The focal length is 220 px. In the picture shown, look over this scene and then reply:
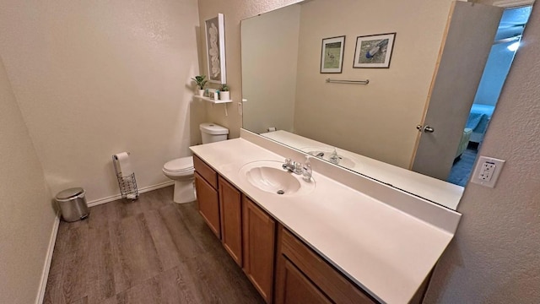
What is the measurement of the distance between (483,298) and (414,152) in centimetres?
62

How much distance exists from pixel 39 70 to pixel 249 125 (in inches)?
75.1

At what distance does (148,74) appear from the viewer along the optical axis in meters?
2.47

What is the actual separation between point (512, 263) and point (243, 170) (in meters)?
1.32

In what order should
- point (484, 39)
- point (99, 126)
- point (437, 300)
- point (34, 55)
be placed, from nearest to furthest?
point (484, 39), point (437, 300), point (34, 55), point (99, 126)

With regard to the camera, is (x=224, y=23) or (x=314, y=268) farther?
(x=224, y=23)

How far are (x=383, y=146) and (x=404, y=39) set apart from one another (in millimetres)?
522

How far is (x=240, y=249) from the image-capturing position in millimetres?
1482

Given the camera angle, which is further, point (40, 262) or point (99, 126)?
point (99, 126)

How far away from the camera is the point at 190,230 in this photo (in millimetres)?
2135

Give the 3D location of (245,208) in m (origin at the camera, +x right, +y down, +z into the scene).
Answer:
(-0.14, 0.33, 1.31)

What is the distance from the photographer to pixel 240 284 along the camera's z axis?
160 cm

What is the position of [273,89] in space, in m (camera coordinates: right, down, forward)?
(0.03, -0.53, 1.85)

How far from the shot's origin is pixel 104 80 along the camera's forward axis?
226cm

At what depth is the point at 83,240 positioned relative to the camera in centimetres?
200

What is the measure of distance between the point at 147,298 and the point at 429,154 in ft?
6.28

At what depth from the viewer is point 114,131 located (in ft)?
8.02

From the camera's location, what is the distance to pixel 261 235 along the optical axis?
1.21 meters

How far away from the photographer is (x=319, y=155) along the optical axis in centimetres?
151

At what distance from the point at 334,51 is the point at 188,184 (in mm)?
2110

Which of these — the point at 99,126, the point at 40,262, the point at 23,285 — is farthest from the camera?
the point at 99,126

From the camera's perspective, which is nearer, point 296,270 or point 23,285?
point 296,270

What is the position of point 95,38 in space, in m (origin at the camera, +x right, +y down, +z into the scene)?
(-1.68, -1.09, 2.12)
